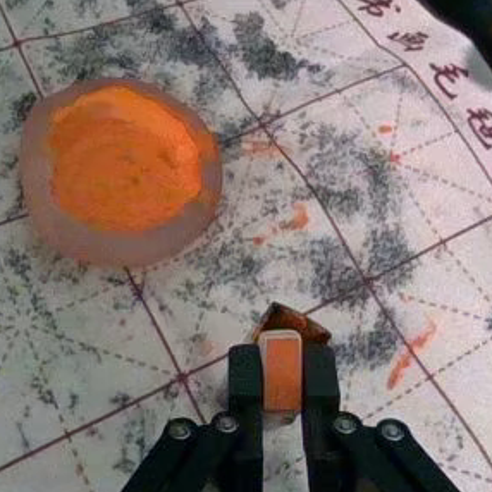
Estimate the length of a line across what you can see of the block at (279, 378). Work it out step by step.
Actual size ≈ 1.8 cm
Opposite edges: (279, 331), (279, 417)
Apparent size = 417 - 331 = 86 px
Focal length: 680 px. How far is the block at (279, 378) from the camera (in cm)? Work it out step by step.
Depth = focal length · actual size / apparent size = 680 · 1.8 / 86 = 14.2 cm
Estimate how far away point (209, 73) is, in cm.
37.7
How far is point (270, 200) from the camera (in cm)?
33.2
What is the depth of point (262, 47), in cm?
39.6
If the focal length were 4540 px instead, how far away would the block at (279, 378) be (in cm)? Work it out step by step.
Depth = focal length · actual size / apparent size = 4540 · 1.8 / 86 = 95.0 cm
